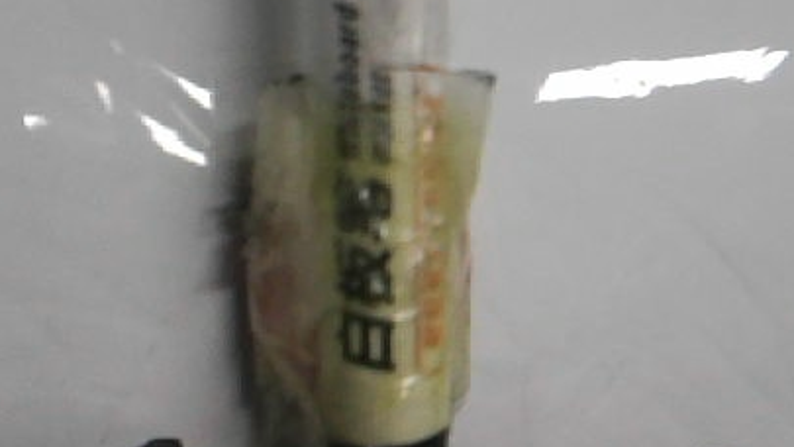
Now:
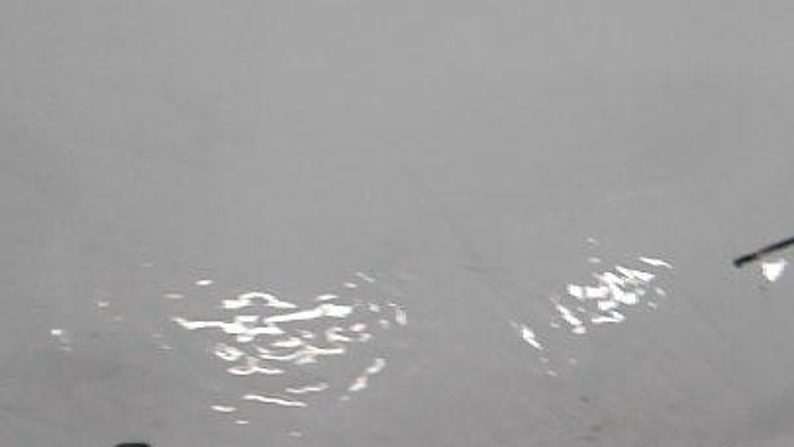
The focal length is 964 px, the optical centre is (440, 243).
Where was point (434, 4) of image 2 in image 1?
out of view
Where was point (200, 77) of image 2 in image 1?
out of view
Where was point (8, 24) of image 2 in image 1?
out of view
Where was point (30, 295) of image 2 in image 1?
out of view
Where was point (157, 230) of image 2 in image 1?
out of view
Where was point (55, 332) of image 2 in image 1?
out of view
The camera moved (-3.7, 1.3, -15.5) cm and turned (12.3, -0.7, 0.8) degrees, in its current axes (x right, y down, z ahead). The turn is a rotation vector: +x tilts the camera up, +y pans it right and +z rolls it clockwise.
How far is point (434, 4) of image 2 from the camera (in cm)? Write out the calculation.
Match in image 1: out of view, so can't triangulate
Depth by eye ≈ 25.9 cm
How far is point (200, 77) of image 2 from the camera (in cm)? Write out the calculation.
Match in image 1: out of view, so can't triangulate
Depth by eye ≈ 23.3 cm
